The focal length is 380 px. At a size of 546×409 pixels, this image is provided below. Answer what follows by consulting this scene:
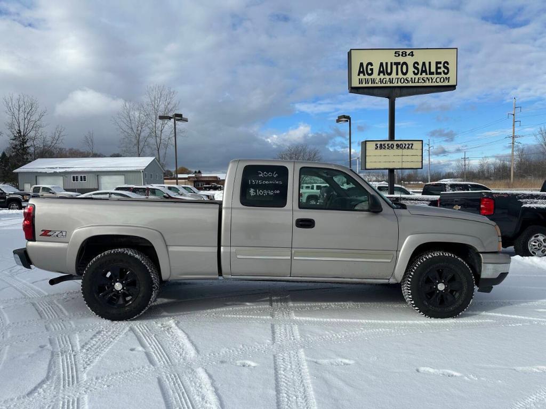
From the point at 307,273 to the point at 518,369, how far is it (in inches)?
81.9

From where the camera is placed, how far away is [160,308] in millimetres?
4754

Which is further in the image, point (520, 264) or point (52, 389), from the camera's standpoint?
point (520, 264)

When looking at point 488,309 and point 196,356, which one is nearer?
point 196,356

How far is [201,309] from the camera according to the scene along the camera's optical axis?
4.70 meters

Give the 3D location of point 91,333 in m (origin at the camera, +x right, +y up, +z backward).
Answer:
(-1.87, -1.33, -3.93)

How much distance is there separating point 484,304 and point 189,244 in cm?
387

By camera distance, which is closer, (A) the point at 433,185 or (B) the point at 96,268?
(B) the point at 96,268

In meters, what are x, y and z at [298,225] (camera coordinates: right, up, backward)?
(0.28, -0.23, -4.17)

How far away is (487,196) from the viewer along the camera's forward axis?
779cm

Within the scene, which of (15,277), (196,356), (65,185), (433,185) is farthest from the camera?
(65,185)

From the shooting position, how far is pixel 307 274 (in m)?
4.28

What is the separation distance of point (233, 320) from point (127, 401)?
5.64 feet

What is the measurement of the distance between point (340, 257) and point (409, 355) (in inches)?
47.5

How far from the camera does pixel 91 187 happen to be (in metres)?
43.2

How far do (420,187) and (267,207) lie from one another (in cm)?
7021

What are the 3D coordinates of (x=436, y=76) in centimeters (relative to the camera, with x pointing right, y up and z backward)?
(617, 481, -1428)

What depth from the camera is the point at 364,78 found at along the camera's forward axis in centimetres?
1441

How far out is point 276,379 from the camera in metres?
3.01

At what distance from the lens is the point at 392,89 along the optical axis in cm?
1458

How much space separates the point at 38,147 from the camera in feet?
191

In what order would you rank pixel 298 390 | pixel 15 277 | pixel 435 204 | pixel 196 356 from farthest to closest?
pixel 435 204 > pixel 15 277 > pixel 196 356 > pixel 298 390

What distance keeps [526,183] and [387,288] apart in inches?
2112
